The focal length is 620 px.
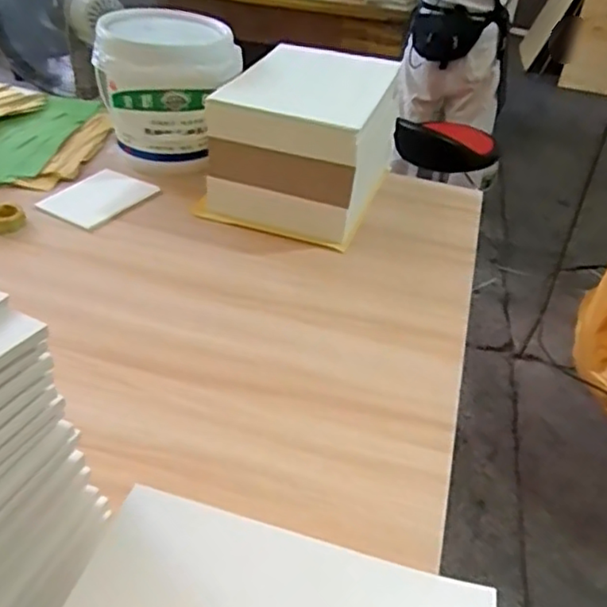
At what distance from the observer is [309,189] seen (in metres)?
1.058

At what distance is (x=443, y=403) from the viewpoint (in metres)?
0.801

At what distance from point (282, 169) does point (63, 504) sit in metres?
0.695

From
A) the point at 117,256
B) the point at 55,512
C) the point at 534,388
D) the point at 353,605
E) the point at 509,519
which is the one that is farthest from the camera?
the point at 534,388

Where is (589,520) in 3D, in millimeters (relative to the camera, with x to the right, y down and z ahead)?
(807, 614, 1751)

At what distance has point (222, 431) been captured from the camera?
0.777 meters

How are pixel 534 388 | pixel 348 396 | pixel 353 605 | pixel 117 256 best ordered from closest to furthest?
pixel 353 605 → pixel 348 396 → pixel 117 256 → pixel 534 388

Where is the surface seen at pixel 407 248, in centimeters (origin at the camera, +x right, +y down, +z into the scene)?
(18.3, -9.8, 109.7)

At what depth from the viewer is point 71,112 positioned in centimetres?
143.2

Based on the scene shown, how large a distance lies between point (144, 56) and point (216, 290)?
0.484 metres

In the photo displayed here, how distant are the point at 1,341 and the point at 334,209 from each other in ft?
2.401

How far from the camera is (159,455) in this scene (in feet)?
2.361

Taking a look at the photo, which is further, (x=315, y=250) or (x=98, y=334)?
(x=315, y=250)

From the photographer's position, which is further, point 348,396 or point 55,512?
point 348,396

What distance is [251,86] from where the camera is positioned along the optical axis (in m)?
1.135

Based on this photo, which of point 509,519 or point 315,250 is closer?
point 315,250

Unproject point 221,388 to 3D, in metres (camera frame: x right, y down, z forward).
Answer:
(-0.112, 0.115, 0.842)

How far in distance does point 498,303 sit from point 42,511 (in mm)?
2100

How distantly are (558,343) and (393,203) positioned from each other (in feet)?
4.885

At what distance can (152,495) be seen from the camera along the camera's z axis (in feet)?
1.452

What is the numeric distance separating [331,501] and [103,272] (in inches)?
21.10

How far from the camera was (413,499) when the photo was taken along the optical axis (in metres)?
0.684

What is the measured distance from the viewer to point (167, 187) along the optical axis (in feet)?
3.862
